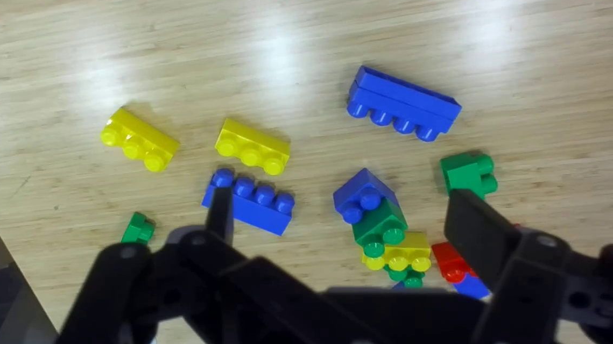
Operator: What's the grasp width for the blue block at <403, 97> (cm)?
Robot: I'd put it at 6.1 cm.
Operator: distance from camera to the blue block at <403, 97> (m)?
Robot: I'd estimate 0.480 m.
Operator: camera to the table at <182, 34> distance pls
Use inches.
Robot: That's 19.5 in.
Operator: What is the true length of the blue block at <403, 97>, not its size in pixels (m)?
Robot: 0.136 m end to end.
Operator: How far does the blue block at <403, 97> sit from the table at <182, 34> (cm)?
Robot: About 28.5 cm.
